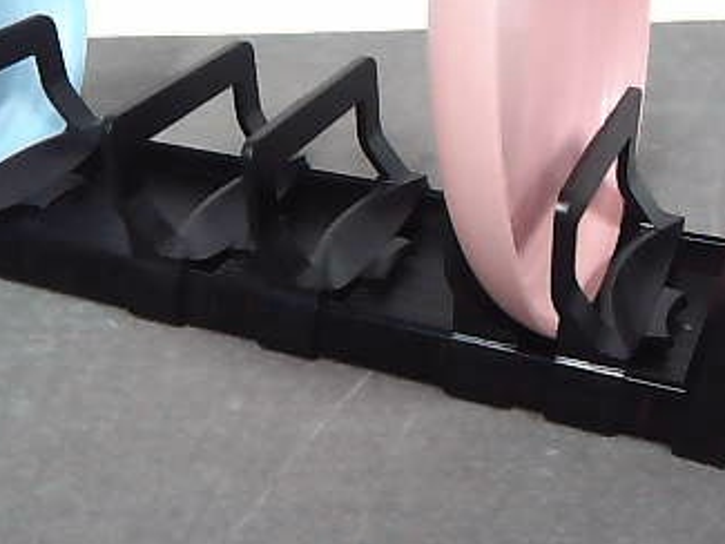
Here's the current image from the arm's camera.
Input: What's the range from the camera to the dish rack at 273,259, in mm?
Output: around 364 millimetres
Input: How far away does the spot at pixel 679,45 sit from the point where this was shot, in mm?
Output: around 673 millimetres
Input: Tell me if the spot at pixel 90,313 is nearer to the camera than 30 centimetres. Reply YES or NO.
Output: NO
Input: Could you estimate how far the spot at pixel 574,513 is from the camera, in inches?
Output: around 11.7 inches
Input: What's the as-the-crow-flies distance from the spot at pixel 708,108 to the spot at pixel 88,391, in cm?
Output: around 38.9 centimetres
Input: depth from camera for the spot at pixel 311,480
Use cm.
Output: around 31.1 centimetres
